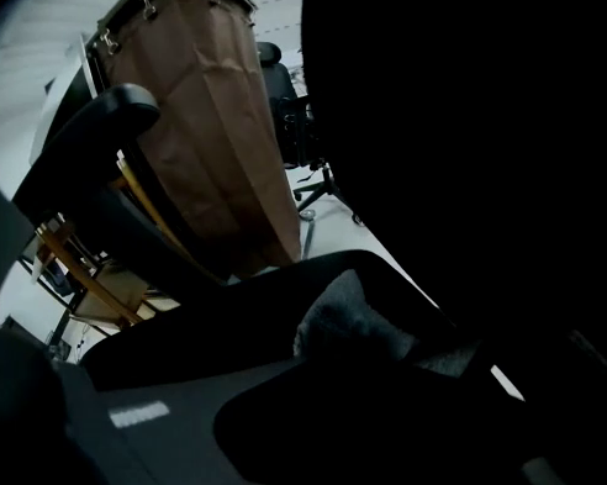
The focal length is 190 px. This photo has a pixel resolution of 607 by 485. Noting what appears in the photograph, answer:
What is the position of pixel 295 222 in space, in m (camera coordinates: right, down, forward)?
(-0.030, -0.074, 0.705)

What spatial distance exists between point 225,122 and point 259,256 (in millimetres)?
413

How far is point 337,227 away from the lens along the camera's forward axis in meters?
1.063

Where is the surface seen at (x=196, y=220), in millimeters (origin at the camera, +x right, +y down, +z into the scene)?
(-316, -68, 538)

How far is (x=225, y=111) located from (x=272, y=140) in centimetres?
21.3

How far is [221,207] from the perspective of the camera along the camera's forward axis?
535mm

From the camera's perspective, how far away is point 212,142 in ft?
1.316

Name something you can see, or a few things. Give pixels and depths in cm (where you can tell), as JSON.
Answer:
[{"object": "grey cloth", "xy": [344, 314]}, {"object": "brown fabric cart", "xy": [211, 130], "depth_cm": 38.1}]

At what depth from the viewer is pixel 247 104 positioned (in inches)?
16.93

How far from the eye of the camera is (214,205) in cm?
52.6

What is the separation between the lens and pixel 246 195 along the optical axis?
0.482m

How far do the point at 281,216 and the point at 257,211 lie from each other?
10.4 centimetres

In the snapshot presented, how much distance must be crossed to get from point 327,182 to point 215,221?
81.1cm

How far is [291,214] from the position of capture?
0.678m

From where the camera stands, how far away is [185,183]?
1.546 feet
